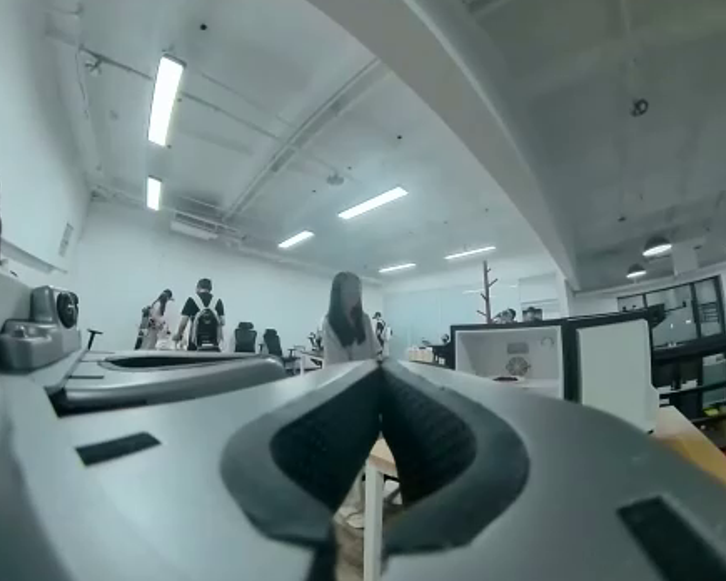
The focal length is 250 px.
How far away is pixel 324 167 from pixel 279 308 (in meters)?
3.435

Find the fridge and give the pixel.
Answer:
(518, 361)

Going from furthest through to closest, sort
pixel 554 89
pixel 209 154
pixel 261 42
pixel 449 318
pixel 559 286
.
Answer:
pixel 449 318 > pixel 559 286 > pixel 209 154 > pixel 554 89 > pixel 261 42

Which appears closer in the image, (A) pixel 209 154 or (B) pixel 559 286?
(A) pixel 209 154

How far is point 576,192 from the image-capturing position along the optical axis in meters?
3.060

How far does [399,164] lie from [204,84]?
267.7cm

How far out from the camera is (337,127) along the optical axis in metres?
2.626

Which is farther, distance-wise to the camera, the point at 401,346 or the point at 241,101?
the point at 401,346

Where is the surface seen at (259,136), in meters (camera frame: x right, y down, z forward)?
(-1.324, -1.848, 2.628)

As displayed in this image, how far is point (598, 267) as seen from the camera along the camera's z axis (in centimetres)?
420.7

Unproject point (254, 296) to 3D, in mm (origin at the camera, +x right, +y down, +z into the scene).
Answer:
(-2374, 175, 5400)

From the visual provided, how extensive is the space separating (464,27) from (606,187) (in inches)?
141.90

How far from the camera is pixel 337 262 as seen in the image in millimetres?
6240

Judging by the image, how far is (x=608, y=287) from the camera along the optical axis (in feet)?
13.293

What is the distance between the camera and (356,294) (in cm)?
158.6

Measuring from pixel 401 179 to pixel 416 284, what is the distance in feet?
10.438

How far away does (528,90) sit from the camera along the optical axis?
1.747 m

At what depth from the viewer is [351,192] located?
162.08 inches
